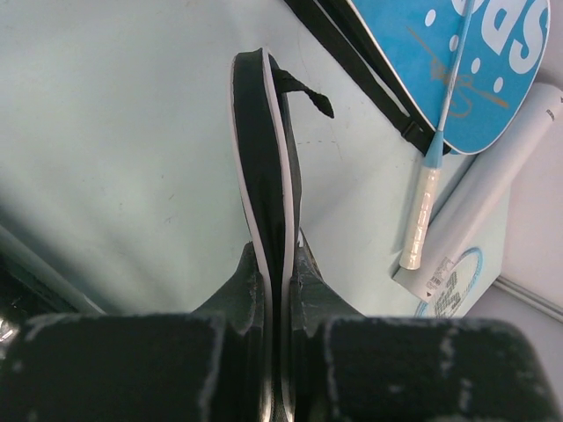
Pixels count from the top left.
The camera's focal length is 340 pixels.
Q1. From this vantage point, how far off is the point at 416,178?
Options: 48.9 centimeters | 24.9 centimeters | 12.7 centimeters | 6.5 centimeters
A1. 48.9 centimeters

Q2. How far away from the viewer does the point at 513,21 sit?
Options: 67.8 centimeters | 44.5 centimeters | 103.3 centimeters
A2. 44.5 centimeters

Q3. Which has the larger depth value, the point at 527,137 or the point at 60,367?
Options: the point at 527,137 | the point at 60,367
A3. the point at 527,137

Q4. Can you tell how far the point at 376,228 is from the camera?
Options: 8.2 centimeters | 48.0 centimeters | 14.8 centimeters | 26.7 centimeters
A4. 48.0 centimeters

Q5. Looking at this photo, is the point at 413,292 farther from the camera than the point at 479,300?
Options: No | Yes
A5. No

Q6. How far is the point at 527,137 away from the point at 513,21?
Options: 33.5 centimeters | 17.6 centimeters
A6. 17.6 centimeters

